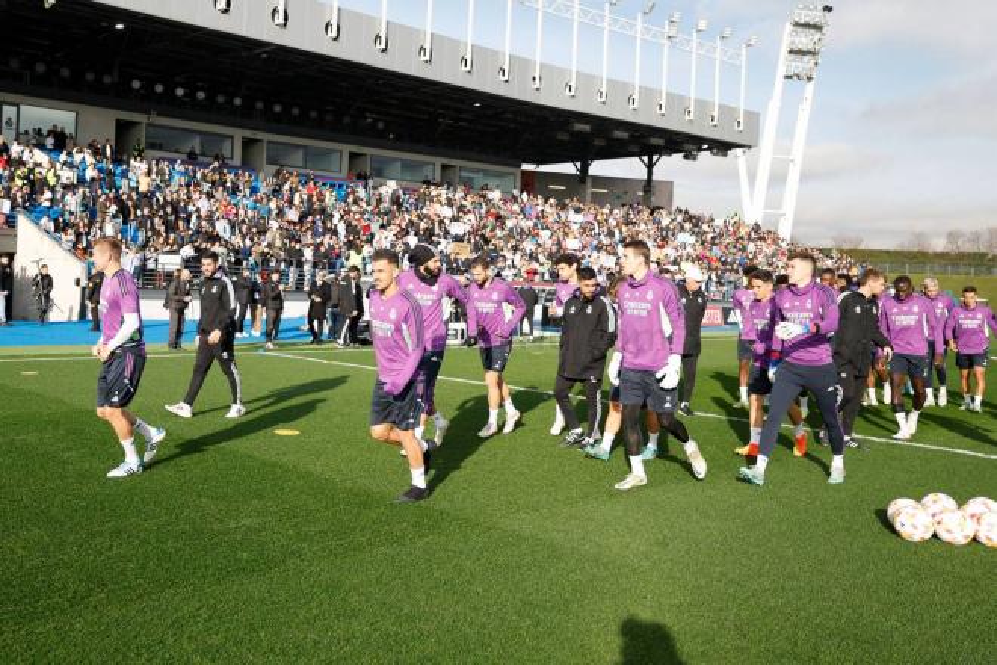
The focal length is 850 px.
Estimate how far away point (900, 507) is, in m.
6.504
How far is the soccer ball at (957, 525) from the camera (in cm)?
625.8
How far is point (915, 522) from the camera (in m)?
6.312
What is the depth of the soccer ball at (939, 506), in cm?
640.2
